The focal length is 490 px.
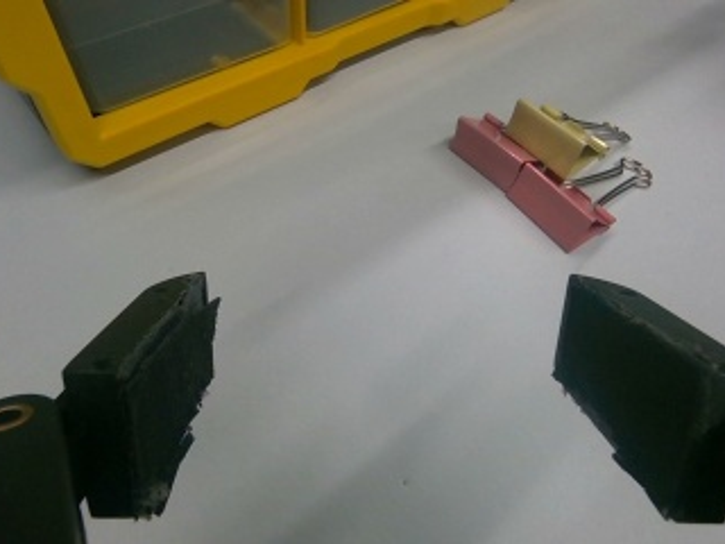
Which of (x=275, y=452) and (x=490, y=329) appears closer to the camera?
(x=275, y=452)

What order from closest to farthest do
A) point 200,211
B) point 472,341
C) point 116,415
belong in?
point 116,415
point 472,341
point 200,211

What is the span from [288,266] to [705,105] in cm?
27.5

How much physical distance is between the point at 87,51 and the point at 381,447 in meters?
0.199

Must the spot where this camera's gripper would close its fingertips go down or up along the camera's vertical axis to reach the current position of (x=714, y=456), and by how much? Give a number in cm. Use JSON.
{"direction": "down", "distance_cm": 1.7}

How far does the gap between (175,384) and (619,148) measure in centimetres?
27.5

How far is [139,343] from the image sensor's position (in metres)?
0.069

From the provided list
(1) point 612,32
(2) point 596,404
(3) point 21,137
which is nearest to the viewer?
(2) point 596,404

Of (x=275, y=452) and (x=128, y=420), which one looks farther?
(x=275, y=452)

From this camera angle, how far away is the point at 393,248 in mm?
223

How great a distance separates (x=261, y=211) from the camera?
0.759 ft

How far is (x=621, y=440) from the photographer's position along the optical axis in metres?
0.081

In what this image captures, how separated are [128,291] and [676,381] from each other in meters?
0.192

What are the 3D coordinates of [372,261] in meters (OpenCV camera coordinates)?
(0.004, -0.004, 0.218)

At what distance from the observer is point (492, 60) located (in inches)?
12.67

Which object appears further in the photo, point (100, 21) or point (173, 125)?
point (173, 125)

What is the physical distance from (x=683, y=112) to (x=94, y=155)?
328mm

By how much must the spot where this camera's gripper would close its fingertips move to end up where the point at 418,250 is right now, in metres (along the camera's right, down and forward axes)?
(0.020, -0.017, 0.109)

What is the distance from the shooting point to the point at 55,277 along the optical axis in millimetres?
202

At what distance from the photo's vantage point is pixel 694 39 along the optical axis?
1.156ft

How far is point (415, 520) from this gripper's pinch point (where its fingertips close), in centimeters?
8.3

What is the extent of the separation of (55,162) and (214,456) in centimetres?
17.8

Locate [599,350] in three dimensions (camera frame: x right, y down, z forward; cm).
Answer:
(4.1, 1.4, 8.7)

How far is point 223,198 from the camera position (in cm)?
23.5

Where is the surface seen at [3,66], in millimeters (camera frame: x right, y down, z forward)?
(-134, -76, 176)

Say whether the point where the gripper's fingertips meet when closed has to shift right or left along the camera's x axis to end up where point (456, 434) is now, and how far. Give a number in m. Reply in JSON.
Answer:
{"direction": "right", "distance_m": 0.028}

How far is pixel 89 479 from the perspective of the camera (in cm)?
6.6
